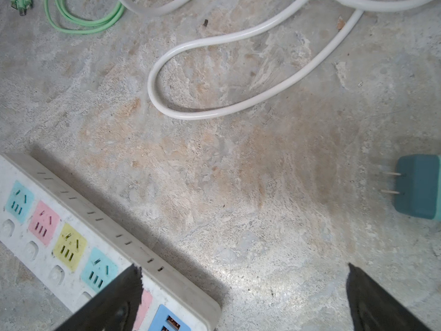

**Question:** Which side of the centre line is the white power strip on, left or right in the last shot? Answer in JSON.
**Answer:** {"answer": "left"}

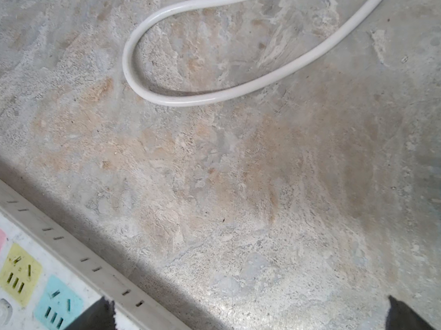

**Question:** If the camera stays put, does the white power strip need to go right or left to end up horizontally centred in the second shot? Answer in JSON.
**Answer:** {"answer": "right"}

